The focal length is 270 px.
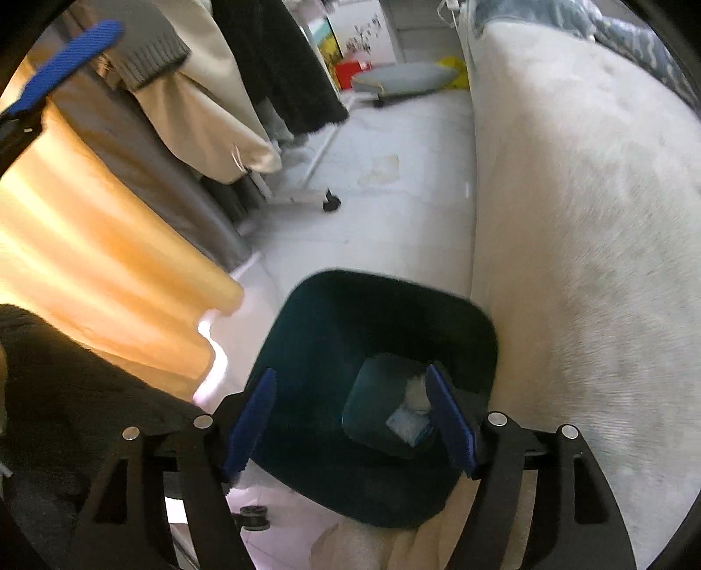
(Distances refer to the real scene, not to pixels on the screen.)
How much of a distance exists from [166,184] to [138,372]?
1.344 ft

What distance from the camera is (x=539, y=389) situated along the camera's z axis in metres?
0.097

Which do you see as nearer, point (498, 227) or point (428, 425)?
point (498, 227)

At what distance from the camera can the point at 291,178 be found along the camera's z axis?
83.2 centimetres

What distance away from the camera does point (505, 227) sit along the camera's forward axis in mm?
211

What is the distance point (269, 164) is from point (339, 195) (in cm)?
34.9

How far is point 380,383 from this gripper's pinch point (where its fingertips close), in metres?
0.371

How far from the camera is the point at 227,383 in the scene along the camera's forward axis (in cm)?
59.3

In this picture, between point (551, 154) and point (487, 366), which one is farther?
point (487, 366)

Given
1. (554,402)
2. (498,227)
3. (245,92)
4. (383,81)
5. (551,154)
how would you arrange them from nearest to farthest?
(554,402)
(551,154)
(498,227)
(245,92)
(383,81)

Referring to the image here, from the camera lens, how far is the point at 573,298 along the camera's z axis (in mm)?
92

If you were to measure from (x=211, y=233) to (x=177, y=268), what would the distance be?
0.153 meters

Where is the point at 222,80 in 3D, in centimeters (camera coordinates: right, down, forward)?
(-19.7, -33.1, 27.9)

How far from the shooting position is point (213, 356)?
2.086 ft

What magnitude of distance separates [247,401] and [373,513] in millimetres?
177

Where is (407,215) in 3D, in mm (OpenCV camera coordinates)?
(143, -198, 643)

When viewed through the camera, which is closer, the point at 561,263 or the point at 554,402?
the point at 554,402

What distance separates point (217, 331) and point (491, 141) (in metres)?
0.753

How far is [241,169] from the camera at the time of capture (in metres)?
0.423

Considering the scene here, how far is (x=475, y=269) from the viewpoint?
1.324ft

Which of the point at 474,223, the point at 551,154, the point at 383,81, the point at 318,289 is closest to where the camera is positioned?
the point at 551,154

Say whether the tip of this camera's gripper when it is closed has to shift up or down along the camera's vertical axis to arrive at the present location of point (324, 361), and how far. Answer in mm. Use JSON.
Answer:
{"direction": "down", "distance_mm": 59}

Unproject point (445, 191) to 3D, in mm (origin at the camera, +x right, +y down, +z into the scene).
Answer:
(251, -273, 642)

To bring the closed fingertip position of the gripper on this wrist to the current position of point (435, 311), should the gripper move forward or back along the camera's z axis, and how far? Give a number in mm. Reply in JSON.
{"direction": "forward", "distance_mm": 137}

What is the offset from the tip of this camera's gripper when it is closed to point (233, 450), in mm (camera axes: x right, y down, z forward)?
(-35, 8, -66)

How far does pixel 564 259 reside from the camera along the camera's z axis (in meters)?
0.105

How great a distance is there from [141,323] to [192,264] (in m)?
0.177
